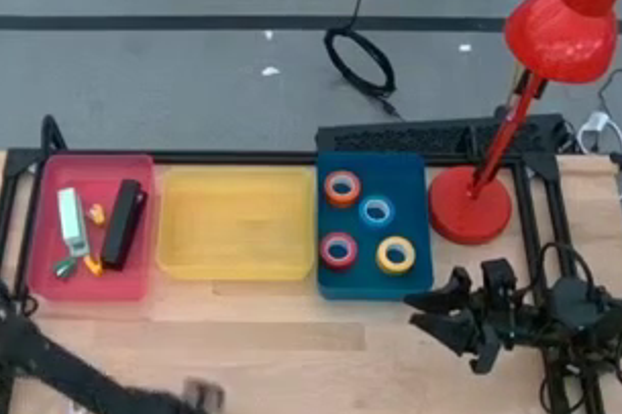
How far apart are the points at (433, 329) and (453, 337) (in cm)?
2.9
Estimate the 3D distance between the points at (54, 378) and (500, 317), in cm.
55.2
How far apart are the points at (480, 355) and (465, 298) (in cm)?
12.4
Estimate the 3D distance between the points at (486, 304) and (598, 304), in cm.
13.3
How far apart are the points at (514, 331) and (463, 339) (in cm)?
7.9
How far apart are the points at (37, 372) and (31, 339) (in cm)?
3.4
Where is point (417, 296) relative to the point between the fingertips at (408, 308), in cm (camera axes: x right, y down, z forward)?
1.5, -1.5, 1.6
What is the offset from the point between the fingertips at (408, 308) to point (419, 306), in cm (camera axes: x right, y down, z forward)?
1.9, -0.1, 2.3
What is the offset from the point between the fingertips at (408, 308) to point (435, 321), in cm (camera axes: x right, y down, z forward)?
2.8, 1.3, -3.2
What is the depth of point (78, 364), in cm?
68.6
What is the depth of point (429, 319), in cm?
84.7
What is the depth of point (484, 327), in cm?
80.6
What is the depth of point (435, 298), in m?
0.896
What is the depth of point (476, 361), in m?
0.799
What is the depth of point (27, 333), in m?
0.659
